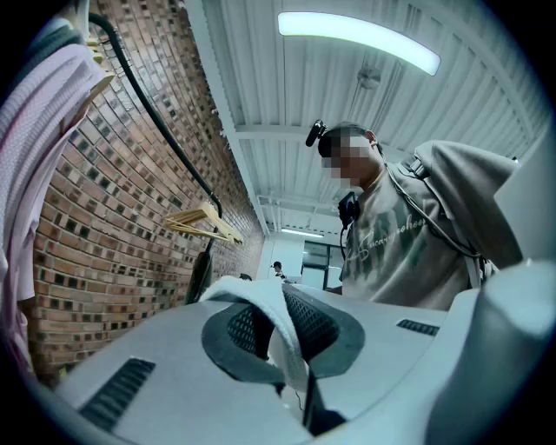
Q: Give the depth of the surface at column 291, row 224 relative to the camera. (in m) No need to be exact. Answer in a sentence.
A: The surface at column 291, row 224 lies at roughly 4.19 metres from the camera.
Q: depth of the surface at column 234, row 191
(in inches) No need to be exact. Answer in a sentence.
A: Along the camera's viewing axis, the surface at column 234, row 191 is 69 inches out.
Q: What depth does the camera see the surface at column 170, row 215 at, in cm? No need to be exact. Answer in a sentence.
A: Relative to the camera, the surface at column 170, row 215 sits at a depth of 59 centimetres.
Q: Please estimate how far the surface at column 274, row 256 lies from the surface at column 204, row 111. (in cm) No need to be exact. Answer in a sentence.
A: The segment joining the surface at column 274, row 256 and the surface at column 204, row 111 has a length of 389 centimetres.
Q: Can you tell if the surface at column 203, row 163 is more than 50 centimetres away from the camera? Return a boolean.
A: True
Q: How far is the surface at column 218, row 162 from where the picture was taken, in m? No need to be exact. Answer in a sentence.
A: The estimated depth of the surface at column 218, row 162 from the camera is 1.25 metres.
